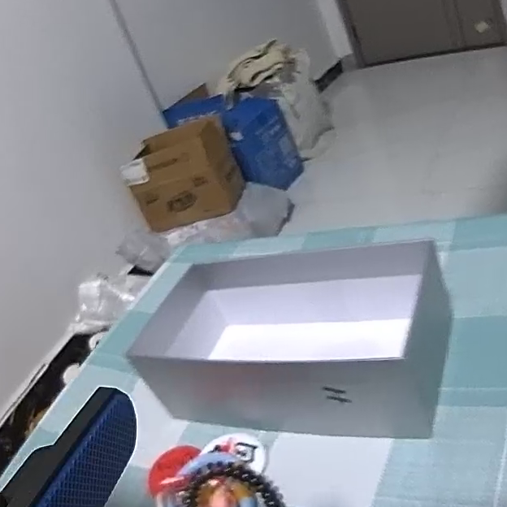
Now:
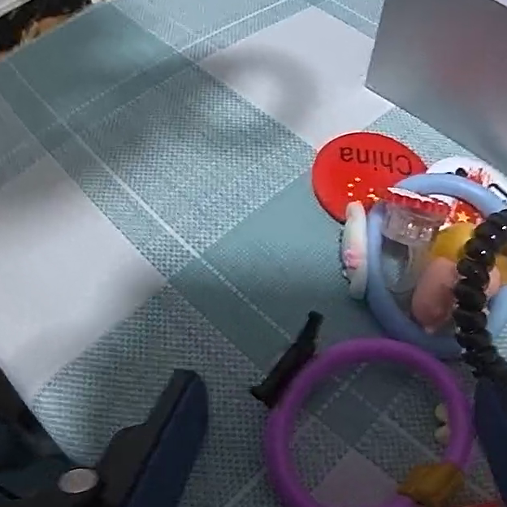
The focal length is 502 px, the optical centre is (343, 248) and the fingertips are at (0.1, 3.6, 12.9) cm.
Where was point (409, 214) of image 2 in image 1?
[173, 490]
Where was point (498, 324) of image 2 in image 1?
out of view
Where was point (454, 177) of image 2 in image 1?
[210, 454]
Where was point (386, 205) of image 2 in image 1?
[166, 490]
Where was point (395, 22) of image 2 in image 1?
[159, 385]
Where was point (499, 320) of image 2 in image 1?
out of view
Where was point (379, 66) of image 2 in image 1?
[171, 405]
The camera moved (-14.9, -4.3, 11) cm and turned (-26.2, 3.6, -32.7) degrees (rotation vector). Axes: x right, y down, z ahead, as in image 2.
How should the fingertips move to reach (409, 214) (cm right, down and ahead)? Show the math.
Match in image 1: (173, 490)
Lens distortion: too large to triangulate
Estimated depth ≈ 13.8 cm
Right of the camera = (x - centre x) × depth / focal length = (409 - 343) × 13.8 / 502 = 1.8 cm
Down from the camera = (y - centre y) × depth / focal length = (214 - 248) × 13.8 / 502 = -0.9 cm
From the fingertips = (right, down, depth) - fingertips = (1.8, -0.9, 13.8) - (0.1, 3.6, 12.9) = (1.7, -4.5, 0.9) cm
Between the fingers? no
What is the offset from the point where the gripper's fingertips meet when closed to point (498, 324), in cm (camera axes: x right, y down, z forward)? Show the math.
Match in image 1: out of view, so can't triangulate
Estimated depth ≈ 14.1 cm
Right of the camera ≈ 4.5 cm
Down from the camera ≈ 2.2 cm
From the fingertips = (right, down, depth) - fingertips = (4.5, 2.2, 14.1) - (0.1, 3.6, 12.9) = (4.4, -1.4, 1.2) cm
Between the fingers? maybe
